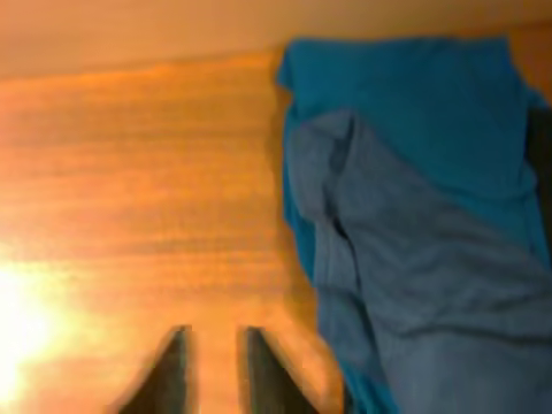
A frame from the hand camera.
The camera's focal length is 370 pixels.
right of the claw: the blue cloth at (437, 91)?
Yes
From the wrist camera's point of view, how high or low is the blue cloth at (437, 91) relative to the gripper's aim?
Up 2 cm
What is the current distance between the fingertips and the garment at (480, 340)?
27 cm
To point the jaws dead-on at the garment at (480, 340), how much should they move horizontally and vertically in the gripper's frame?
Right 19 cm; down 14 cm
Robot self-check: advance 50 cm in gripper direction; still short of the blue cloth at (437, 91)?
No
